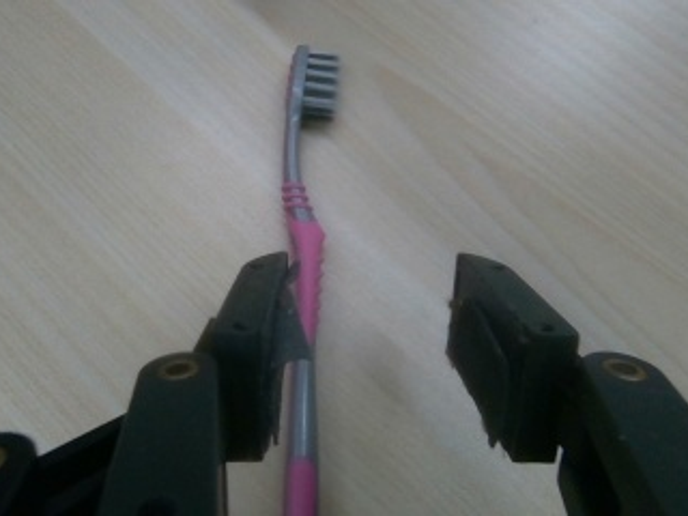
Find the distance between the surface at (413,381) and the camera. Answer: Approximately 146 mm.
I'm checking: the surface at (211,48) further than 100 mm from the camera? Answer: Yes.
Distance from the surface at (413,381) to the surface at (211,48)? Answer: Approximately 143 mm.
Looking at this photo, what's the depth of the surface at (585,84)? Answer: Approximately 186 mm.
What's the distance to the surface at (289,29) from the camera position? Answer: Approximately 183 mm.
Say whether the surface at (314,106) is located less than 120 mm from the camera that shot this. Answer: No.
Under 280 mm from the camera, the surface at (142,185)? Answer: Yes.
